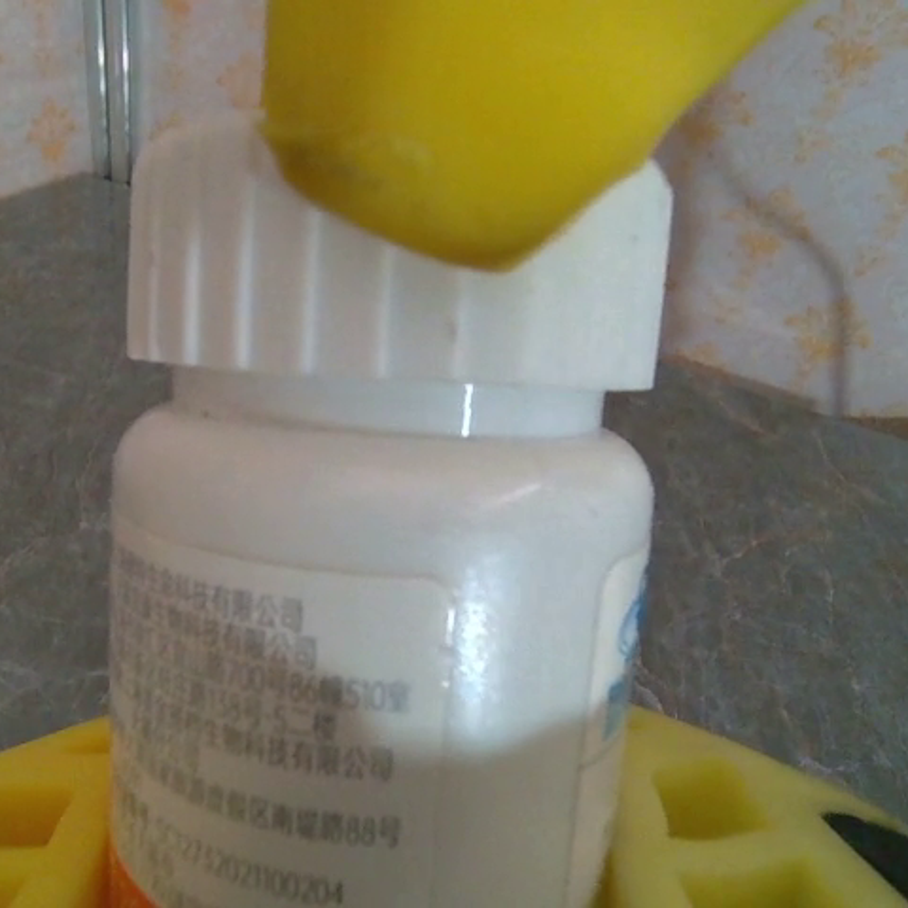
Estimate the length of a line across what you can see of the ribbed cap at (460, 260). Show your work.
Real size: about 4.3 cm
Endpoints: (131, 233), (667, 278)
Size in pixels = sqrt((667 - 131)^2 + (278 - 233)^2) = 538 px
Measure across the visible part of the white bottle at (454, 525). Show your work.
Real size: about 4.3 cm
Endpoints: (112, 506), (649, 537)
Size in pixels = sqrt((649 - 112)^2 + (537 - 506)^2) = 538 px
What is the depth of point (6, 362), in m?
0.420
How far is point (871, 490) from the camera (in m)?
0.449
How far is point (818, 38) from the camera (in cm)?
46.5
